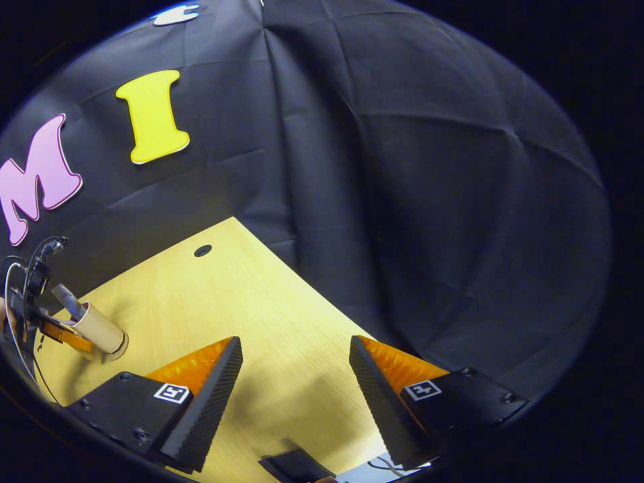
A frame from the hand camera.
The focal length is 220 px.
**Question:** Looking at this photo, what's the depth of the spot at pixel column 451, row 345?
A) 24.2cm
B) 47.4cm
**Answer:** B)

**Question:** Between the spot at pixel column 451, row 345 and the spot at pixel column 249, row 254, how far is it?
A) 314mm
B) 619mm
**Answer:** B)

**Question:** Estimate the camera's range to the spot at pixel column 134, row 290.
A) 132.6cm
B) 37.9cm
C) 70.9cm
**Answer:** B)

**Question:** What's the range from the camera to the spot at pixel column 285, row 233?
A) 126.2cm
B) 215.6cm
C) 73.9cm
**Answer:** C)

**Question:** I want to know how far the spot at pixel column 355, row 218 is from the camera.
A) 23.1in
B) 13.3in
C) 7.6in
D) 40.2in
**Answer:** A)

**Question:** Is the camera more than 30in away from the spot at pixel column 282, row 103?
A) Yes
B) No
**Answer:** B)

